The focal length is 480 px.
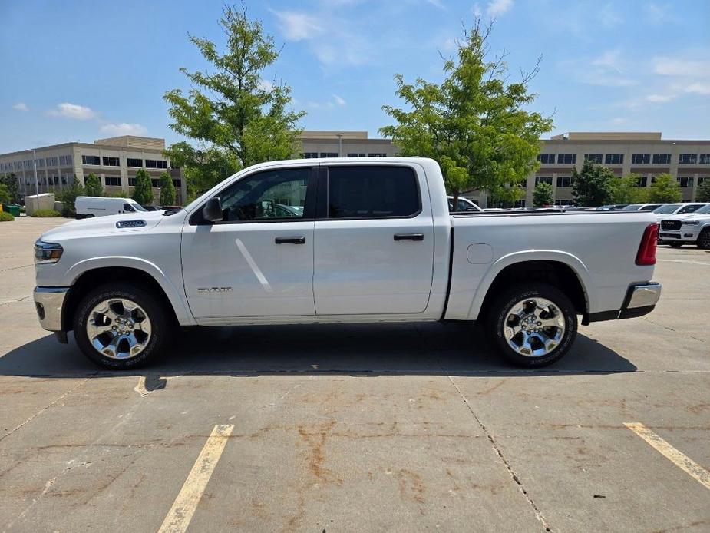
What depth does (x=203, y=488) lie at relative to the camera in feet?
8.95

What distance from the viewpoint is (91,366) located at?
4.70 meters

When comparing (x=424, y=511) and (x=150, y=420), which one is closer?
(x=424, y=511)

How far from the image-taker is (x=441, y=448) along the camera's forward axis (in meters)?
3.15

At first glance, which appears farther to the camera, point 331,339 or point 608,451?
point 331,339

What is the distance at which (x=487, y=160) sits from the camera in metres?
15.4

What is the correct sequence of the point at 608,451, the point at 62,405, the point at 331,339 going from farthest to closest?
the point at 331,339
the point at 62,405
the point at 608,451

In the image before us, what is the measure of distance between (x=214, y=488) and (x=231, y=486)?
3.7 inches

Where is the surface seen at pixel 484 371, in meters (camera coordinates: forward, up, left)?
(4.56, -1.00, -1.24)

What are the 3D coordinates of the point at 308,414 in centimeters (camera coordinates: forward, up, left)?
(363, -113, 36)

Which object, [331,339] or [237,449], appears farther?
[331,339]

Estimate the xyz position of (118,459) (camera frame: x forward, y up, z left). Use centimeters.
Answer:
(303, -123, 151)

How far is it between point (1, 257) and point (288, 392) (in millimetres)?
14348

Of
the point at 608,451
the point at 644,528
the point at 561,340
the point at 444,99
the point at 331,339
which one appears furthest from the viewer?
the point at 444,99

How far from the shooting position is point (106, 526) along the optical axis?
2424mm

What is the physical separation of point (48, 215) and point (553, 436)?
73.2m

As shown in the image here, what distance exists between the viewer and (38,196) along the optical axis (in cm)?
6931

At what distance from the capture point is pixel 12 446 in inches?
126

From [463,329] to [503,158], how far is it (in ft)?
35.9

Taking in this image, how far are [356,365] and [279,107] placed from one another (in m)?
13.2

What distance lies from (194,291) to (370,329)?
2356mm

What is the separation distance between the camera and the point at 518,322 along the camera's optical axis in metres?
4.57

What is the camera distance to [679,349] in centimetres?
527
